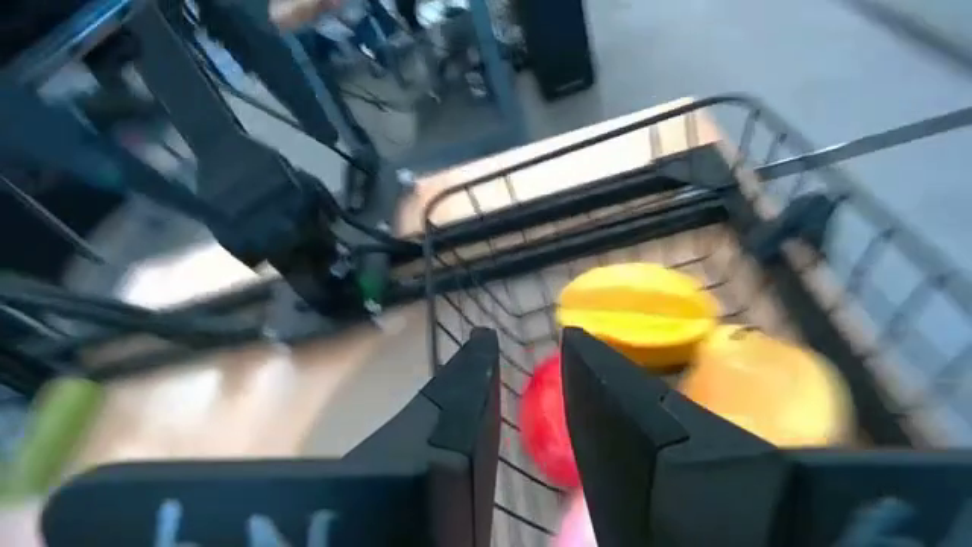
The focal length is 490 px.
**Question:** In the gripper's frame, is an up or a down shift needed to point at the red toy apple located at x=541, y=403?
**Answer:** Down

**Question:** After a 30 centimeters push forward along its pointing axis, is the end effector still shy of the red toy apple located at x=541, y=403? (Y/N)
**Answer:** N

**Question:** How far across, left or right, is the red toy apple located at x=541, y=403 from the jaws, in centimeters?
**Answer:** 2 centimeters to the right

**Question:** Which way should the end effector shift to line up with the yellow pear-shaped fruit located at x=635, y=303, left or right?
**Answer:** Right

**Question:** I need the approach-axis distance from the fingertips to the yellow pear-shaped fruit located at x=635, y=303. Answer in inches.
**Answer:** 8 inches

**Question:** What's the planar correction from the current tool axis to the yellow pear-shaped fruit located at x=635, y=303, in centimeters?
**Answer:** 9 centimeters to the right, then 8 centimeters down

